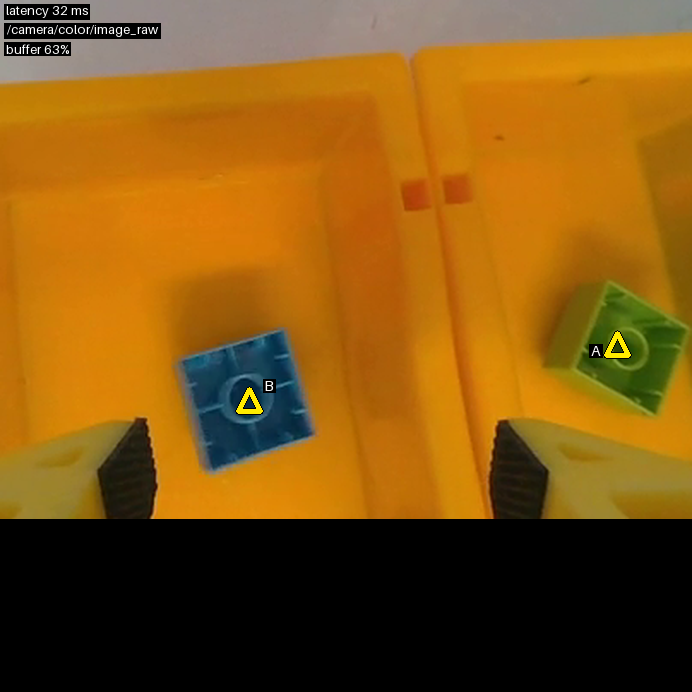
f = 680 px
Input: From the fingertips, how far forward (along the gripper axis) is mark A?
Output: 103 mm
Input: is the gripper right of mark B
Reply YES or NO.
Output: YES
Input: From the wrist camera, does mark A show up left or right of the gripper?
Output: right
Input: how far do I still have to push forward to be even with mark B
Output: 76 mm
